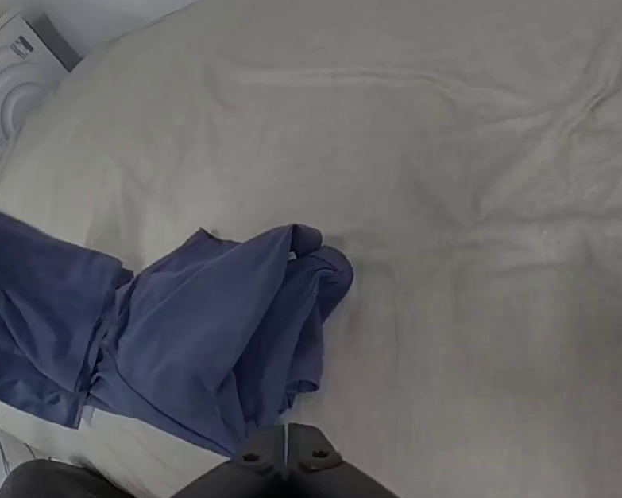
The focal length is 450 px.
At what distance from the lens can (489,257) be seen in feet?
0.95

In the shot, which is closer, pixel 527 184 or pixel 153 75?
pixel 527 184

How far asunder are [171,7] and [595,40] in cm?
134.8

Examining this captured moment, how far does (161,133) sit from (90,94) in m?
0.53

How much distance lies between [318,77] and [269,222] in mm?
217

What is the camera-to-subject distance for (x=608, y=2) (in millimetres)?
372

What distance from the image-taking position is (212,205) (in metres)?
0.46

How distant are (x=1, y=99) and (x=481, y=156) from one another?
1529 mm

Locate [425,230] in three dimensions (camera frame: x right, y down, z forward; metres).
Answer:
(0.084, -0.014, 0.326)

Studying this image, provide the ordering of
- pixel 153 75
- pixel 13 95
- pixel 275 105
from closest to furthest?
pixel 275 105 → pixel 153 75 → pixel 13 95

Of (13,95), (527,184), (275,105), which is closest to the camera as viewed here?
(527,184)

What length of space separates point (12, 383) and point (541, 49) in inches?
22.97

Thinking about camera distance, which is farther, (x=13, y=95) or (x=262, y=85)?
(x=13, y=95)

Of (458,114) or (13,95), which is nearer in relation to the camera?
(458,114)

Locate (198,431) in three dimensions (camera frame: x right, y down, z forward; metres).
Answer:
(-0.071, 0.118, 0.269)

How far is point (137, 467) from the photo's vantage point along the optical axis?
0.34 m

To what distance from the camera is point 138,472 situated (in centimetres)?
34.5

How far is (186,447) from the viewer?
0.32 meters

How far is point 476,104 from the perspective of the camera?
14.81 inches

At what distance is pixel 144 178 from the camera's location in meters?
0.56

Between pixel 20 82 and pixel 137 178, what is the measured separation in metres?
1.16

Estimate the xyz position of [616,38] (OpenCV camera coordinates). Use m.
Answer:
(0.298, -0.199, 0.340)

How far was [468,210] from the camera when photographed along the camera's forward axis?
0.32 meters
